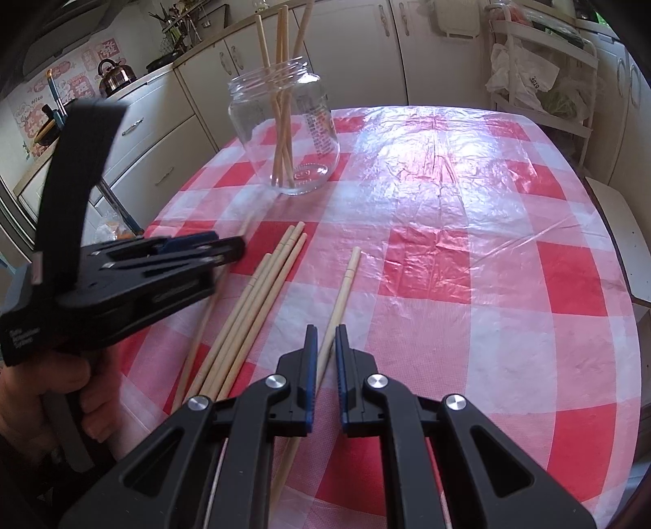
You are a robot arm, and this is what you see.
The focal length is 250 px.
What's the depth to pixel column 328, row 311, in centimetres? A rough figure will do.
~14 cm.
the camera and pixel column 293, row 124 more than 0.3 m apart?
No.
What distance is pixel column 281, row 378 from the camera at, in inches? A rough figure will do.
~3 in.
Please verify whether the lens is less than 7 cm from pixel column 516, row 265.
No.
